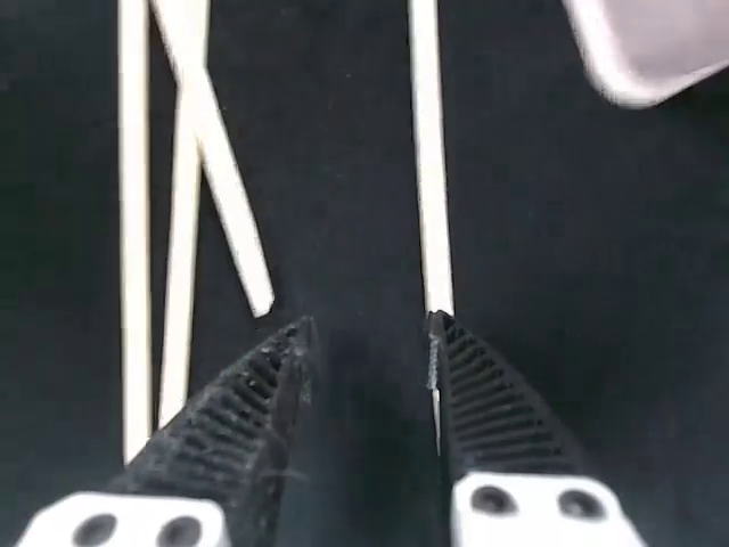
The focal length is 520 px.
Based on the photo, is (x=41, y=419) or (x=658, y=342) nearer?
(x=41, y=419)

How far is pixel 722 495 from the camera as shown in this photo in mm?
173

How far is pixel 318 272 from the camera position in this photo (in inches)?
5.71

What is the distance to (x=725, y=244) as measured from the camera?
165 mm

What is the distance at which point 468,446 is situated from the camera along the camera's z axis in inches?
3.53

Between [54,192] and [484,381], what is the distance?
4.53 inches

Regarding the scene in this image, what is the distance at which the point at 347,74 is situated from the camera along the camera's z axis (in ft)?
0.47

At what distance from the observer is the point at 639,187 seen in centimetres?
15.9

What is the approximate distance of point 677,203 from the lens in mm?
161

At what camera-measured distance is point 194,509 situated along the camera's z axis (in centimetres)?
7.5

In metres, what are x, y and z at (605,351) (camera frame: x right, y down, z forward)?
(0.077, 0.026, 0.161)

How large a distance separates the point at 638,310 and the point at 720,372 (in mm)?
38

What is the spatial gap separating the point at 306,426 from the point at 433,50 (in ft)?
0.37

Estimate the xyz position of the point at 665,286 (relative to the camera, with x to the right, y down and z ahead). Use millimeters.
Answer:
(96, 6, 163)

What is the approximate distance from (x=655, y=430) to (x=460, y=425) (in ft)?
0.35

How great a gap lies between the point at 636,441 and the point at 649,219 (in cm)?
7.1

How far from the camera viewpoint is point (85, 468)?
0.14 meters

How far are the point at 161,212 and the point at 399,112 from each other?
0.07 meters

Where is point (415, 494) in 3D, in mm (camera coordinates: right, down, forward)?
(17, 68, 155)
